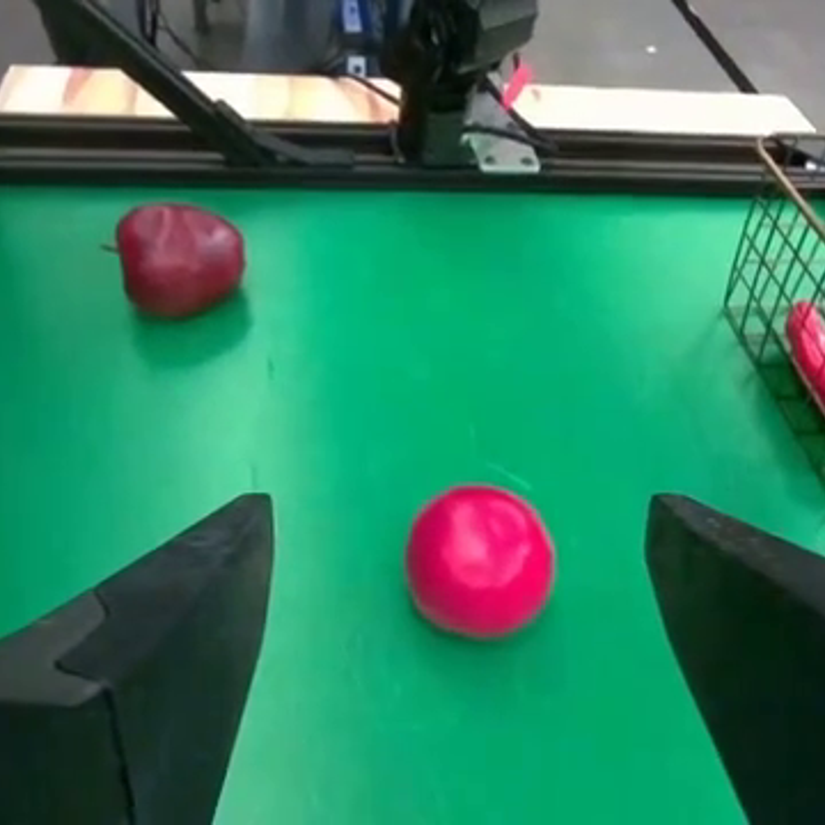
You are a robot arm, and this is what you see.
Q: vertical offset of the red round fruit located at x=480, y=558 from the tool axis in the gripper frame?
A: down 11.8 centimetres
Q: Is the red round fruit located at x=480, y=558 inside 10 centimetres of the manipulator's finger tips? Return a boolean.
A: false
